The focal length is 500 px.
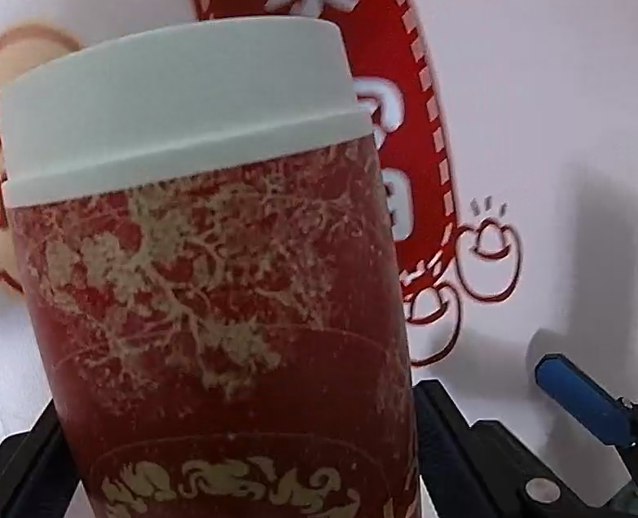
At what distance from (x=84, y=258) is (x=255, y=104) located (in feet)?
0.104

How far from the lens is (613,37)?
0.278m

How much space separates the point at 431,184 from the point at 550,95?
105 mm

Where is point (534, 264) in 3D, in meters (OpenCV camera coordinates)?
(0.108, 0.003, 0.234)

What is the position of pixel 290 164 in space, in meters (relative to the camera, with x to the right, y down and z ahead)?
(-0.004, -0.013, 0.068)

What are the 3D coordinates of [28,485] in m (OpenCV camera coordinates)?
(-0.050, 0.041, 0.071)

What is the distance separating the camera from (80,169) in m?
0.061

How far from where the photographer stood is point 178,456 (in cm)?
6.8

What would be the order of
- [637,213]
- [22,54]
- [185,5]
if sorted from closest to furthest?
1. [22,54]
2. [185,5]
3. [637,213]

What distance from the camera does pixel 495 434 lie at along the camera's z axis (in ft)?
0.322

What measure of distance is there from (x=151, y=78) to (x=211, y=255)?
0.025 meters

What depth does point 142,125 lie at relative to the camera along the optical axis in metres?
0.061

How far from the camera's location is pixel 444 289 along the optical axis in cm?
20.7

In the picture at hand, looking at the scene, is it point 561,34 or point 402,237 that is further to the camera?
point 561,34

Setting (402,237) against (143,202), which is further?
(402,237)

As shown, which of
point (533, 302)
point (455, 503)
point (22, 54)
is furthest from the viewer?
point (533, 302)

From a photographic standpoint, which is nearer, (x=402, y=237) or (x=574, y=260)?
(x=402, y=237)

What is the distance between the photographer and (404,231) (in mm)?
198

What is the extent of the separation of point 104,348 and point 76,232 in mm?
17

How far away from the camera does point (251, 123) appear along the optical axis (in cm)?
6.5

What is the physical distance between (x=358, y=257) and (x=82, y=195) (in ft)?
0.137

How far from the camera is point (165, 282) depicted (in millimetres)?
64
